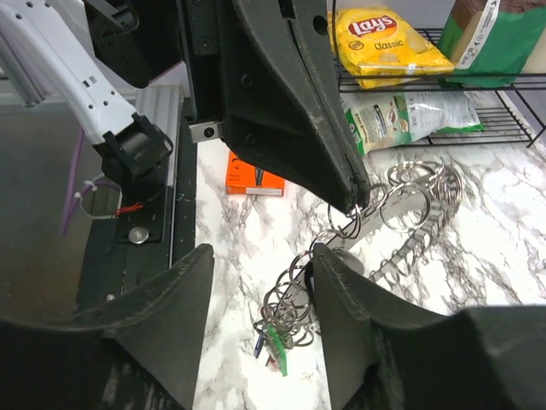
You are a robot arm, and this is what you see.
Kindly provide the distance between the surface at (287, 260) and the surface at (412, 101). Measure in metres.
Answer:
about 0.349 m
quick check: the surface at (484, 188) or the surface at (365, 259) closer to cam?
Answer:
the surface at (365, 259)
camera to the surface at (287, 260) distance pls
Measure in metres.
Answer:
about 0.512 m
What depth would a depth sensor at the camera report for the surface at (71, 35) (metres)?
Answer:
about 0.395 m
What's the camera depth reading for the surface at (184, 148) (metres)?
Answer:
about 0.638 m
Out of the surface at (13, 285) and the surface at (412, 101), which is closer in?
Answer:
the surface at (13, 285)
I want to know how far the surface at (365, 259) is from the surface at (484, 188). Measure in metres.
Answer:
about 0.284 m
